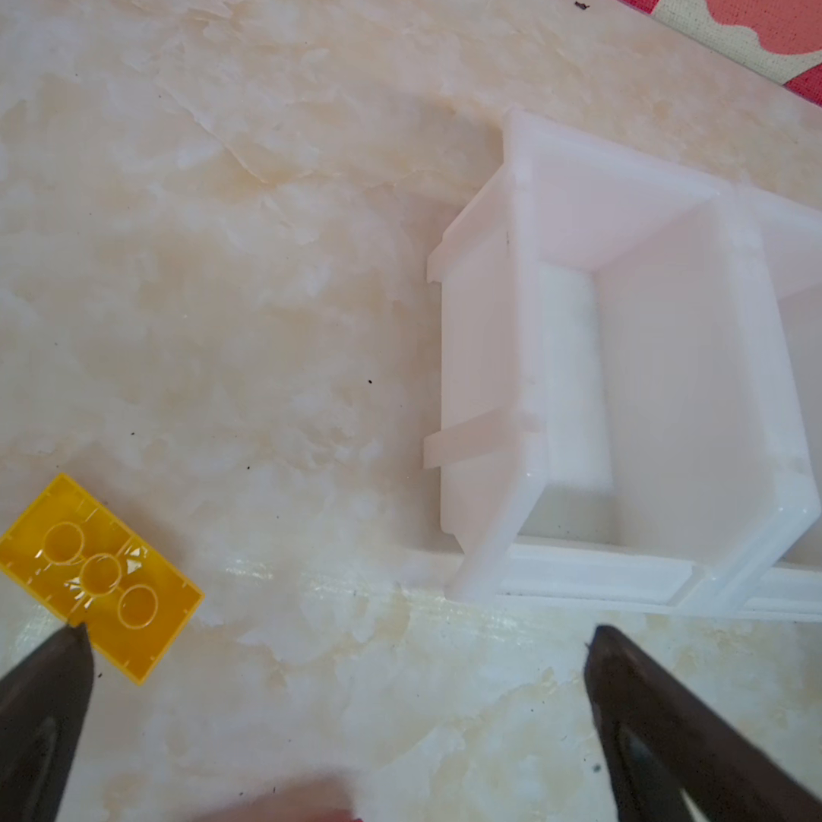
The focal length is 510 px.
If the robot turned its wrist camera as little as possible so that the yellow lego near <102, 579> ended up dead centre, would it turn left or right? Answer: left
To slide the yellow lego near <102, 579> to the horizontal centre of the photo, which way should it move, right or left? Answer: right
